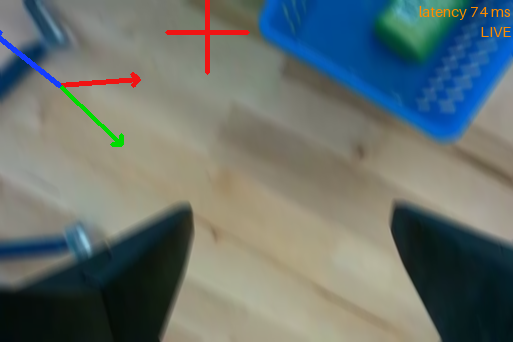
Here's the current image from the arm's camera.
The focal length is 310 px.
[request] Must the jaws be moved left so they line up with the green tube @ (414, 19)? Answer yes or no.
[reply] no
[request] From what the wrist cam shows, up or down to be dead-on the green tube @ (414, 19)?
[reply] up
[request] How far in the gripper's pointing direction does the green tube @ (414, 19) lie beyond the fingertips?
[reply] 90 mm
